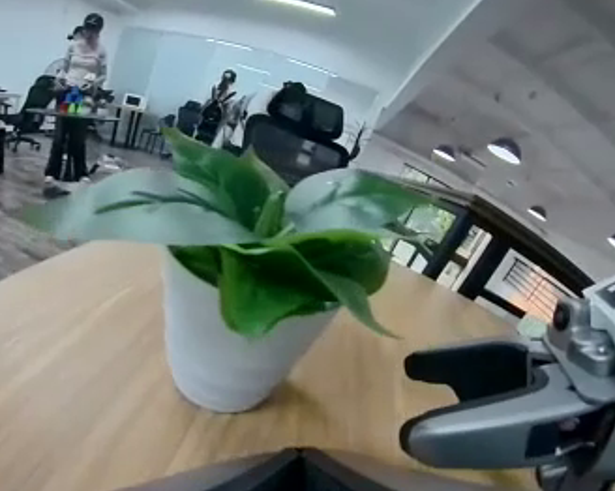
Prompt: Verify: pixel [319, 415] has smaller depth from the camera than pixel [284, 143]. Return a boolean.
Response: True

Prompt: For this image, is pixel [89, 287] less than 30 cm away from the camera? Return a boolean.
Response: True

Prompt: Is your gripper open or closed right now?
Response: The gripper is open.

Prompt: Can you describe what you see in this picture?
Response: A green leafy plant in a white pot sits on a wooden table in front of a gripper, with people, desks and office chairs in the room behind it.

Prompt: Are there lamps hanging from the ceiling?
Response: Yes, there are.

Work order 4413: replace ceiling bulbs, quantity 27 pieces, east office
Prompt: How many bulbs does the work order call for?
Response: 27 pieces

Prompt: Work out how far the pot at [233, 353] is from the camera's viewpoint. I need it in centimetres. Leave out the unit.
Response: 13.4

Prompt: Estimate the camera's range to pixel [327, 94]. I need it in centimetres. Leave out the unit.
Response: 492.7

